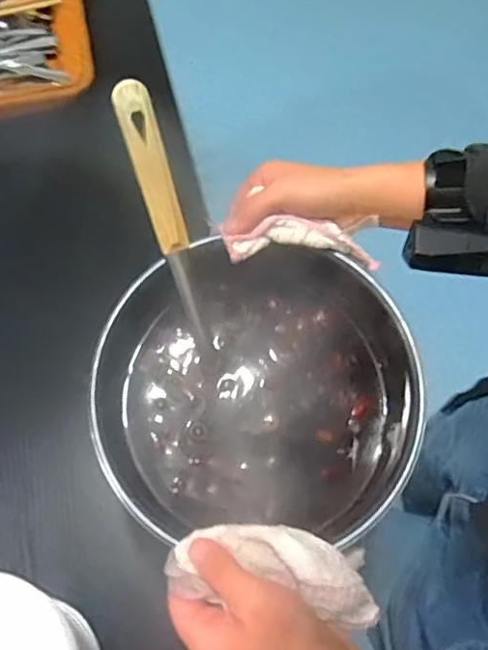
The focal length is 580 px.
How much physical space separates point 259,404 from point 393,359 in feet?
0.39

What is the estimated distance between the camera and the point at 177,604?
0.37 meters

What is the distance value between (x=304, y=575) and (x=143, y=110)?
31.1cm

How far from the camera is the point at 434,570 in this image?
0.54m

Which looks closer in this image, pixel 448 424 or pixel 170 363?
pixel 170 363

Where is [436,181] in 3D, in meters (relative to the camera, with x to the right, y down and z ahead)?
(0.144, -0.108, 0.421)

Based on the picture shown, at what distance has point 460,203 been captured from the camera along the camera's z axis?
1.374 feet

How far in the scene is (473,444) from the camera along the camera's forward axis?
0.56 metres

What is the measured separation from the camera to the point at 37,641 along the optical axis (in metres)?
0.35

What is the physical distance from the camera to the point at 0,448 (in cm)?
60.7

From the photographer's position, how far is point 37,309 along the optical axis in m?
0.64

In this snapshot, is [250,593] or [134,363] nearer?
[250,593]

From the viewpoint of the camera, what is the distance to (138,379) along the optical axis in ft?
1.57

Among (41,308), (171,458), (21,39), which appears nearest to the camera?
(171,458)

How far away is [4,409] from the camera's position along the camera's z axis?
2.027 ft

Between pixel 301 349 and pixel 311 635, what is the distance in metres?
0.22

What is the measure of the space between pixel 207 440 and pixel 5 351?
0.944ft

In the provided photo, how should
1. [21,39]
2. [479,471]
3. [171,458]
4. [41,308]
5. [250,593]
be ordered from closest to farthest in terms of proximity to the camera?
[250,593] < [171,458] < [479,471] < [41,308] < [21,39]

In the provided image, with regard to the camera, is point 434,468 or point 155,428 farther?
point 434,468

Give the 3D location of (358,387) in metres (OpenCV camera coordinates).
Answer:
(0.094, 0.049, 0.490)

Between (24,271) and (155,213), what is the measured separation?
0.30 meters

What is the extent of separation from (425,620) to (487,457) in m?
0.14

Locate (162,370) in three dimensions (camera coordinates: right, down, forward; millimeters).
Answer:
(-67, 35, 484)
